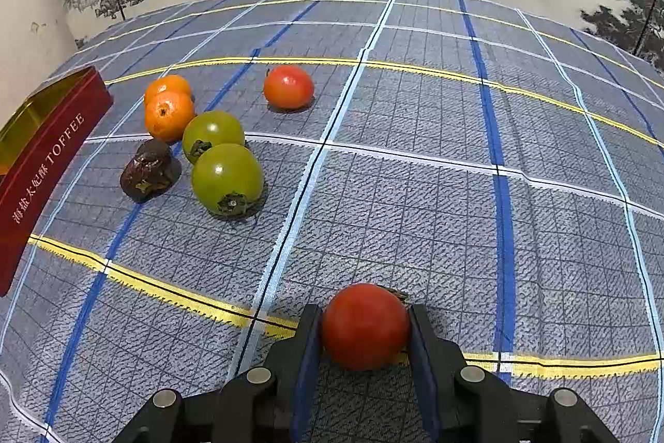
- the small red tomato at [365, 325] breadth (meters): 0.030
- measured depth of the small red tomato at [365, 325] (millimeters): 101
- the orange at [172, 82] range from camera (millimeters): 194
